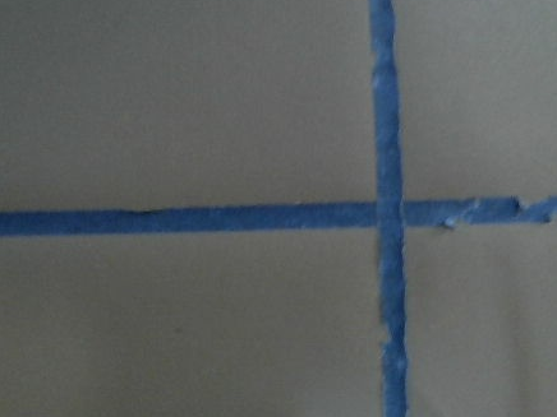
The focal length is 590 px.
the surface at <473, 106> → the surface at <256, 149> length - 85 mm.
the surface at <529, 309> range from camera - 214 mm.
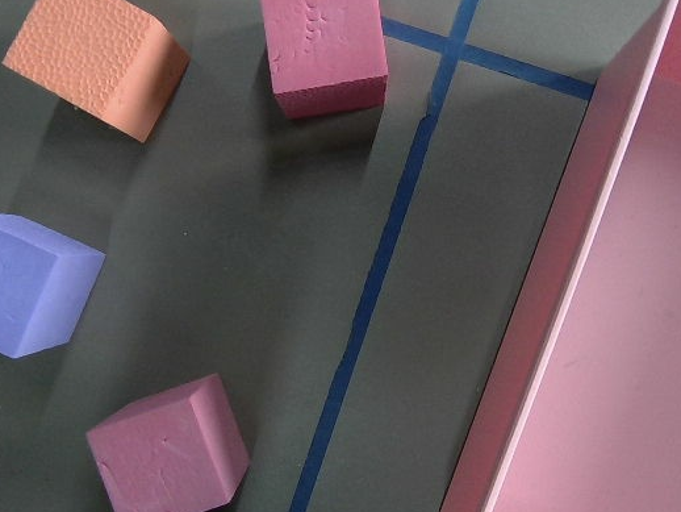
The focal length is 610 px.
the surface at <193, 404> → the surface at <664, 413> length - 273 mm.
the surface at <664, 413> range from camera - 358 mm.
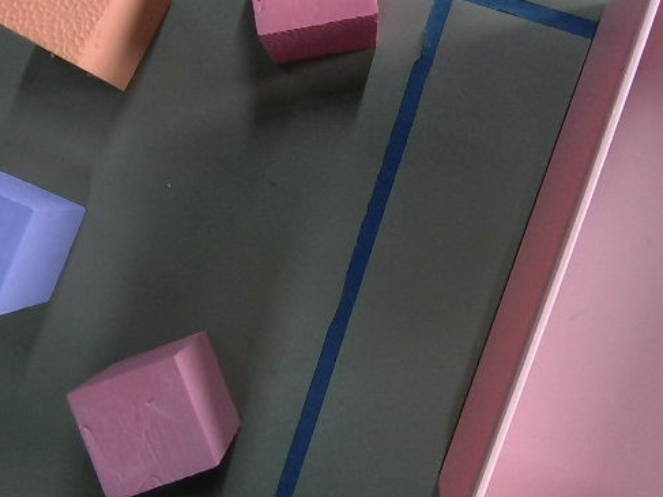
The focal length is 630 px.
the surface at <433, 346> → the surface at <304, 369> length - 76 mm.
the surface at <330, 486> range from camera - 372 mm.
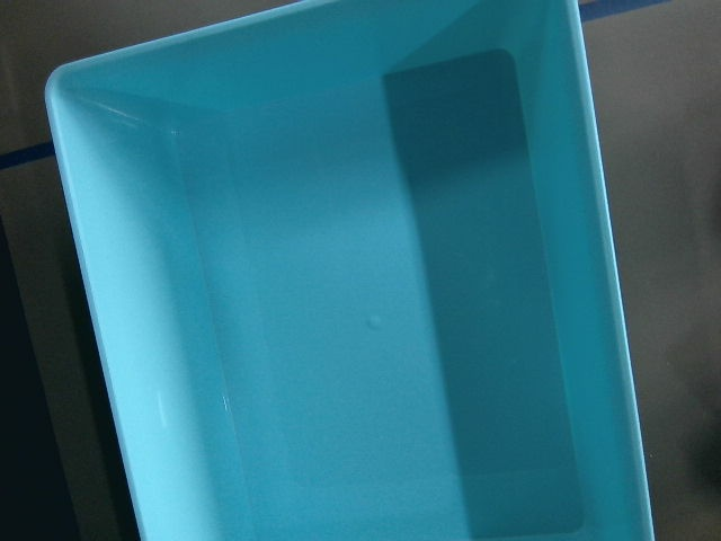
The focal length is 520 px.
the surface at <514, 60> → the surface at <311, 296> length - 189 mm.
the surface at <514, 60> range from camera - 305 mm.
